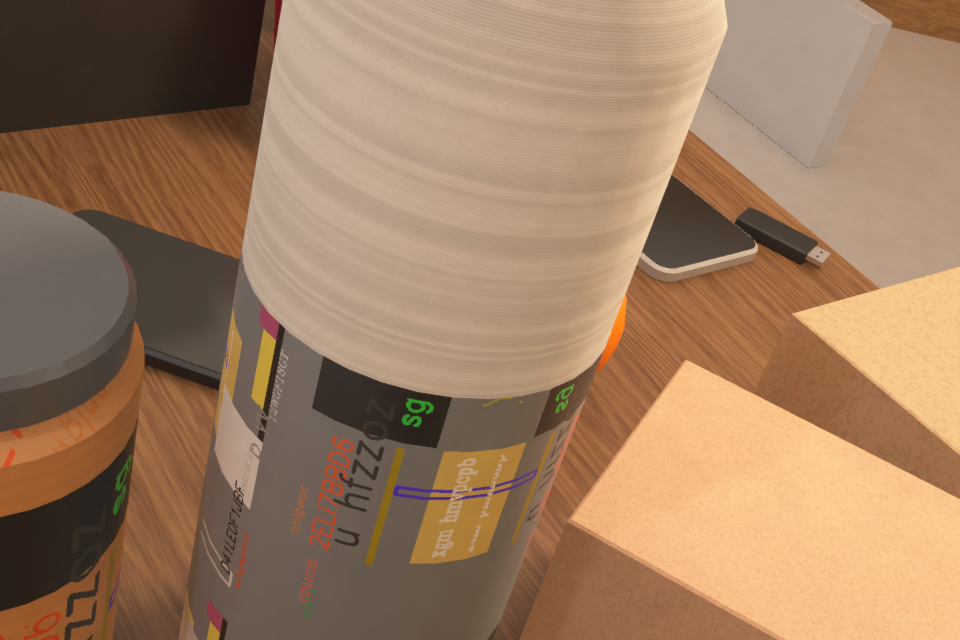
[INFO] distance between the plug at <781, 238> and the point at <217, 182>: 11.4 inches
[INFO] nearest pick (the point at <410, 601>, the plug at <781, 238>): the point at <410, 601>
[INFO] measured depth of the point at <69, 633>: 12.4 inches
